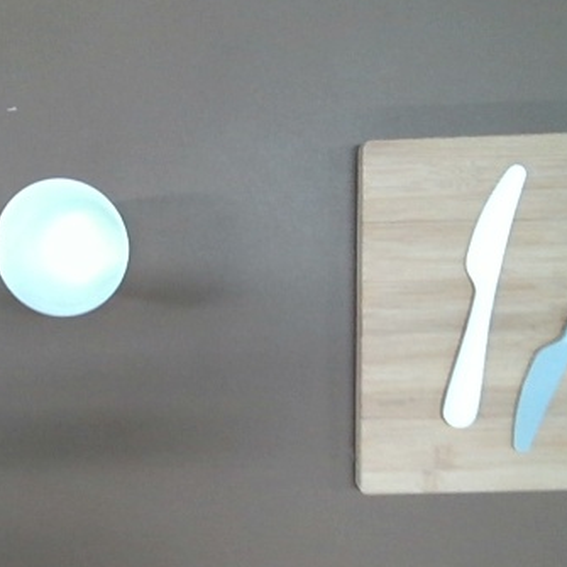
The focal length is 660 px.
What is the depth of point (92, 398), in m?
0.464
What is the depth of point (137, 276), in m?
0.448
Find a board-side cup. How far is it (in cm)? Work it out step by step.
Location: (61, 249)
Endpoints: (61, 178), (61, 317)
Size in pixels = 317 - 178 = 139 px
Real size ≈ 7.8 cm
Distance = focal length * real size / size in pixels = 660 * 7.8 / 139 = 37.0 cm
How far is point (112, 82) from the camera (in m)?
0.428
